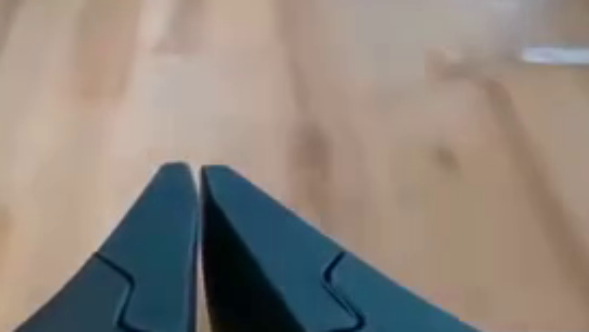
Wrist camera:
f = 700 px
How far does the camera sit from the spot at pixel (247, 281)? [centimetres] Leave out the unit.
7.9
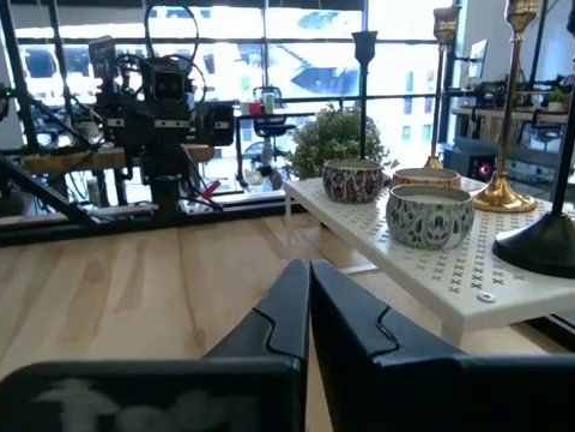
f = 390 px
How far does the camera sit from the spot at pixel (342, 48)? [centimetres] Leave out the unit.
410.0
